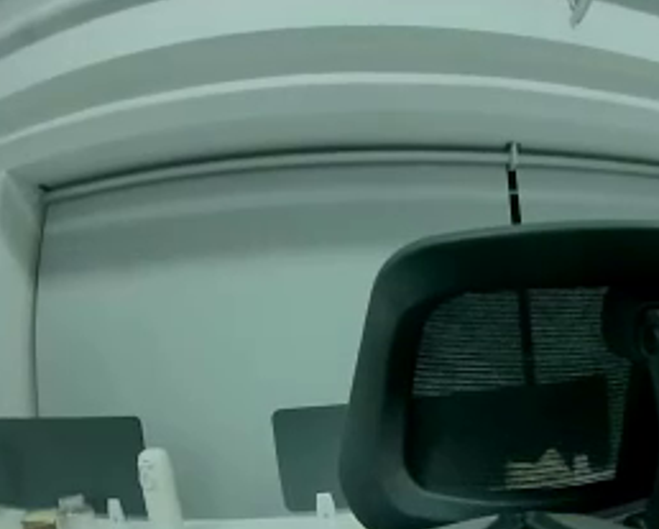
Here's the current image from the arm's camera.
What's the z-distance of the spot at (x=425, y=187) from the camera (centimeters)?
Approximately 123.5 cm.
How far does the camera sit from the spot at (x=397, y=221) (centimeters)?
It's about 122.7 cm away.
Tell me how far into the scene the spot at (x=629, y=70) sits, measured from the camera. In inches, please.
36.5 in or so.
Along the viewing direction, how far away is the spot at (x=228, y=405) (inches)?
I'd estimate 47.6 in.
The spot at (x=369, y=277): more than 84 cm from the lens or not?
Yep
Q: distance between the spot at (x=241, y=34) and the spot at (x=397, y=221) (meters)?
Looks like 0.710 m.
